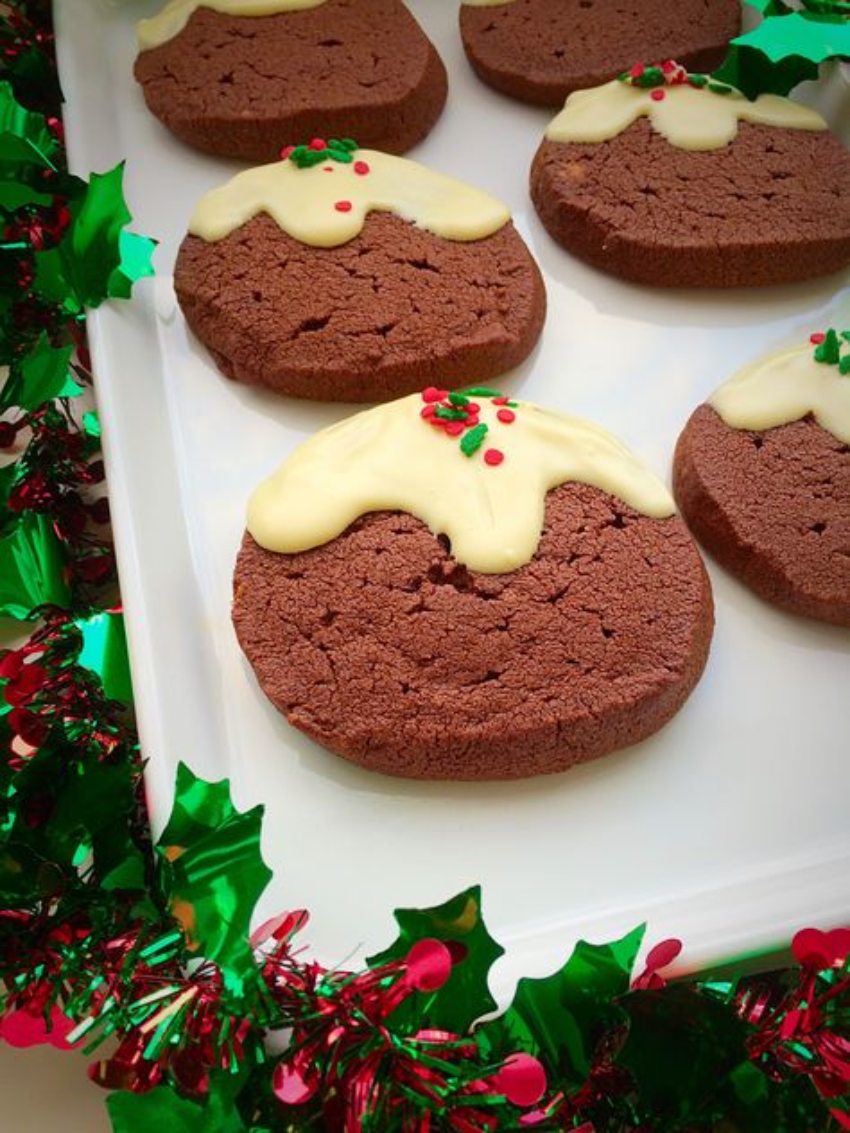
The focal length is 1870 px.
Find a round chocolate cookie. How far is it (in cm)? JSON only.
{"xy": [481, 640], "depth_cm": 26.2}
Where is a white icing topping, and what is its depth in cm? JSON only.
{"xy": [445, 481], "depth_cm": 27.1}
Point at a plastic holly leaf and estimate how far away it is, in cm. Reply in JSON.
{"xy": [214, 873], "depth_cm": 21.8}
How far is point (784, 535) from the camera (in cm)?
28.0
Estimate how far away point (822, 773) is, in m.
0.264
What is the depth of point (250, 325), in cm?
30.5
